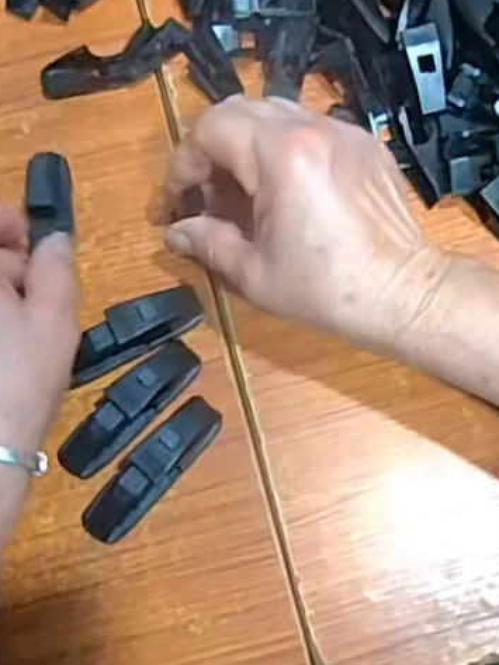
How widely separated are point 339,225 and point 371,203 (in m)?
0.020

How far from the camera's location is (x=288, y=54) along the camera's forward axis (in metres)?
0.433

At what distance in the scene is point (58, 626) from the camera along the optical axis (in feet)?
1.189

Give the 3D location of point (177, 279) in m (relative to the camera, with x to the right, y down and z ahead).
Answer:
(-0.034, -0.025, 0.404)

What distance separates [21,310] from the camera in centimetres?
33.1

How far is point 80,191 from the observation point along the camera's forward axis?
0.421 metres

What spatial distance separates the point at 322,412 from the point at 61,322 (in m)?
0.125

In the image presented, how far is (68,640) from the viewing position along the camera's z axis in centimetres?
36.1

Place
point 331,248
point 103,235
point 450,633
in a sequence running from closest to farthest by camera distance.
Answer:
point 331,248 → point 450,633 → point 103,235

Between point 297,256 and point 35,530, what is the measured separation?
17.1 cm

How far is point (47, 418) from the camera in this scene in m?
0.326

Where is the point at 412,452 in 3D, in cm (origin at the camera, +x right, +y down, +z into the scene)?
(7.5, 5.5, 37.7)

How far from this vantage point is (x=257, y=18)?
435 millimetres

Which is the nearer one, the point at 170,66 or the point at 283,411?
the point at 283,411

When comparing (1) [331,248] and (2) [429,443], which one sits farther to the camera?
(2) [429,443]

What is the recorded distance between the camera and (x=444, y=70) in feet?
1.324

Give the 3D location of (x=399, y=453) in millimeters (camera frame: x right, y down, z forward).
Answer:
(69, 56, 377)

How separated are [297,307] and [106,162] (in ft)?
0.487

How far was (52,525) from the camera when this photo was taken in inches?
14.71

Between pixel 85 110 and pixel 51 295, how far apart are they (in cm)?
12.7

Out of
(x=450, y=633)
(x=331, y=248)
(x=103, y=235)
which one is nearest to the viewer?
(x=331, y=248)

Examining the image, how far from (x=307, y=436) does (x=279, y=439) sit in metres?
0.013
